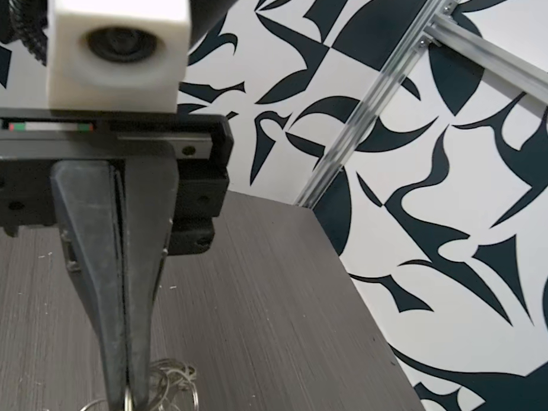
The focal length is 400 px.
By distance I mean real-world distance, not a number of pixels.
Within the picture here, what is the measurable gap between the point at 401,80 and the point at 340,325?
46.1 cm

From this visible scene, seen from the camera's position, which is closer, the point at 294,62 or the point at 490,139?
the point at 490,139

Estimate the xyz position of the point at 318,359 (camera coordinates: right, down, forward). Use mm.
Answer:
(57, 204, 571)

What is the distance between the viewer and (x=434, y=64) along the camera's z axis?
0.765 metres

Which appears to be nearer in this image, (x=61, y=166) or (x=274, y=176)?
(x=61, y=166)

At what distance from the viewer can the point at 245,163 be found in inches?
33.10

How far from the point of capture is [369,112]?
0.848 metres

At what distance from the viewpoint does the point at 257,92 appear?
751 mm

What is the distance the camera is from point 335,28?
2.396 ft

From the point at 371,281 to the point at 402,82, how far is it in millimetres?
366

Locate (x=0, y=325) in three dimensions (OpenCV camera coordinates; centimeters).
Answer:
(-27.2, 11.2, 36.0)

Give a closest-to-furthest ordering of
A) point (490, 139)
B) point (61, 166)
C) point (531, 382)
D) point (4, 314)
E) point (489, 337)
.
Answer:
1. point (61, 166)
2. point (4, 314)
3. point (531, 382)
4. point (489, 337)
5. point (490, 139)

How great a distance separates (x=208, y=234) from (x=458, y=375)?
1.873ft

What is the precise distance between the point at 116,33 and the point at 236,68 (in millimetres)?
639

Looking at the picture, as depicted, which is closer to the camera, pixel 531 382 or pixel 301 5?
pixel 531 382

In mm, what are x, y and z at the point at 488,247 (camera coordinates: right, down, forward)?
(309, 60, 636)

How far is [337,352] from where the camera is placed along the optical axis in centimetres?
60.4

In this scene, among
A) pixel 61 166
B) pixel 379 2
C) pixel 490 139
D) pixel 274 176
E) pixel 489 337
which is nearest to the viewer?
pixel 61 166

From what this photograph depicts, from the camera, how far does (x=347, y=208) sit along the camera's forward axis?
0.869 m

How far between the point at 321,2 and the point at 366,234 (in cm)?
41.0

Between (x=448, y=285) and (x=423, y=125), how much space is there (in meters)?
0.269

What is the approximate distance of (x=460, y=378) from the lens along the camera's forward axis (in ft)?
2.061

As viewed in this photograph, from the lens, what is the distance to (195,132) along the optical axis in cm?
17.5
